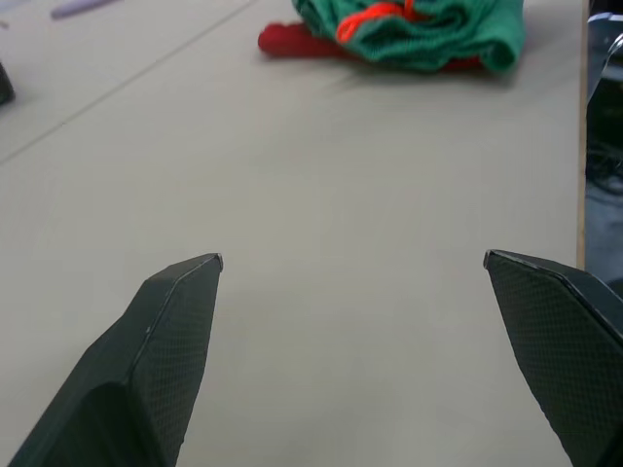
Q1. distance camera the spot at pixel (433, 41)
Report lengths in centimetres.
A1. 30.4 cm

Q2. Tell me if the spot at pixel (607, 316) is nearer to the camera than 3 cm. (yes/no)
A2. no

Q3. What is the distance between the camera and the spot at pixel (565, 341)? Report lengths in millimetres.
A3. 70 mm

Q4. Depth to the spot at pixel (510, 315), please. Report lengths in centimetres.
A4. 9.0 cm

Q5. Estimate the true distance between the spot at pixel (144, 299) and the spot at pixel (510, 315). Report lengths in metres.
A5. 0.081 m

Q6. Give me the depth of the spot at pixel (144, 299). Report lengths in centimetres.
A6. 6.9 cm

